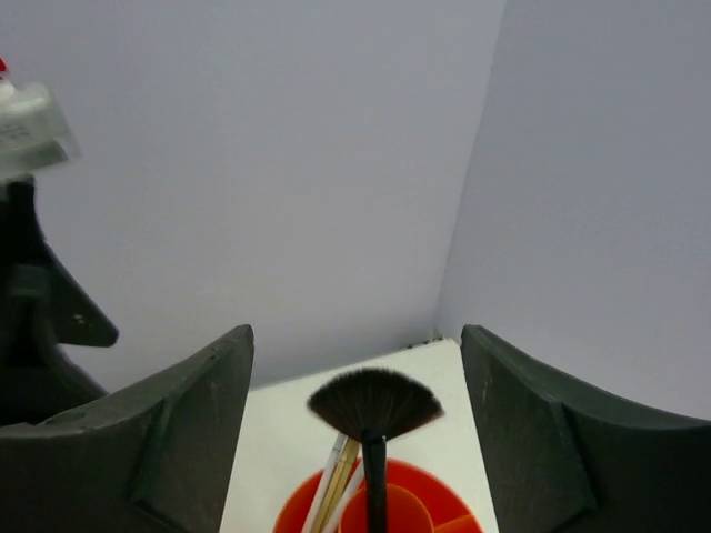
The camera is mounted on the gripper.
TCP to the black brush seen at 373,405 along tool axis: 42 millimetres
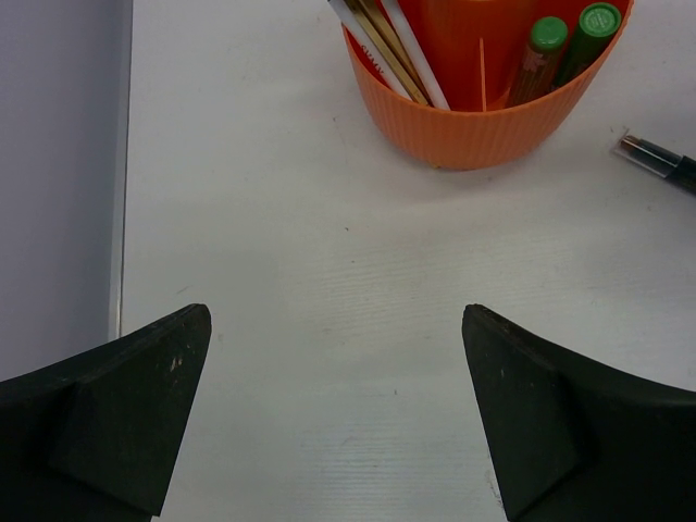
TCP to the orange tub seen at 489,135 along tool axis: 115 millimetres
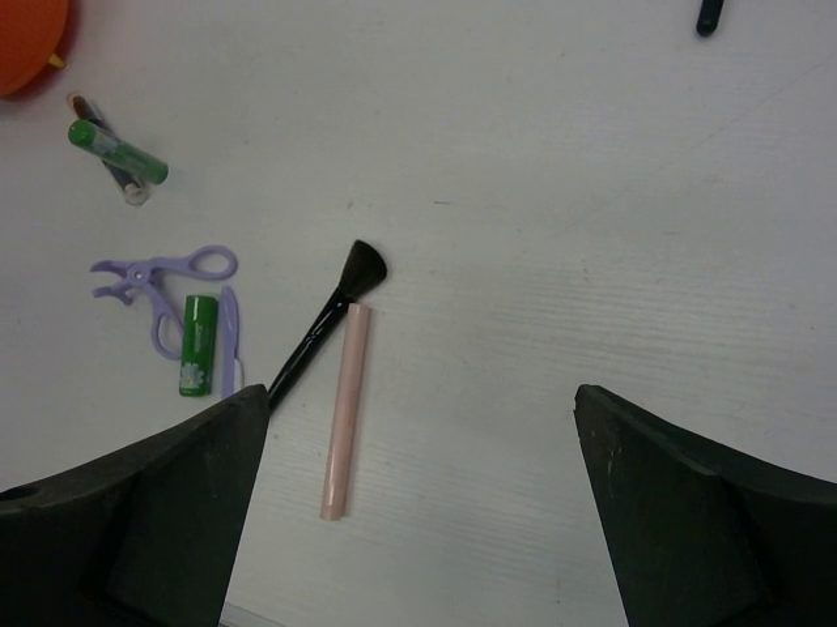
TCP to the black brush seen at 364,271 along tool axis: 150 millimetres
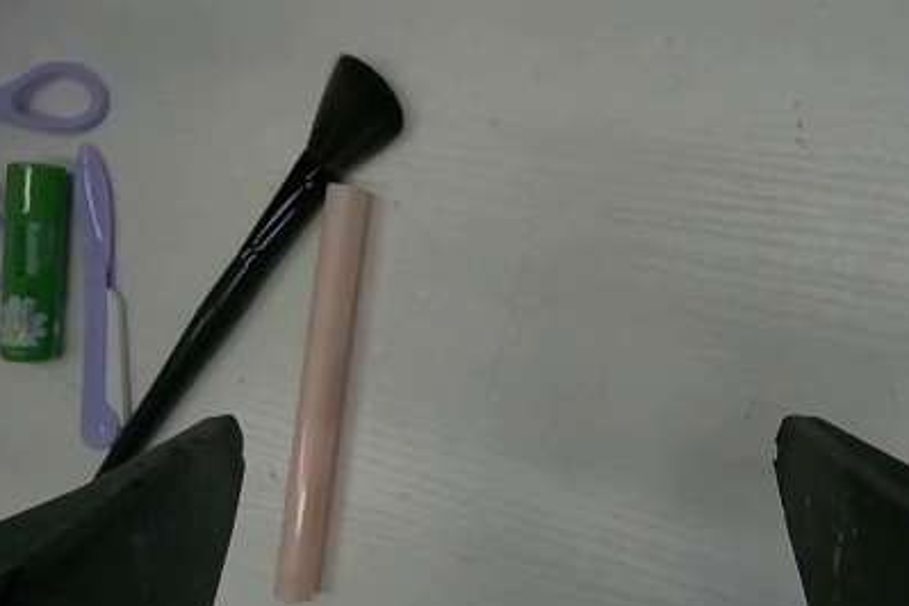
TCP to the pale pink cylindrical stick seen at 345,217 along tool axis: 119 millimetres
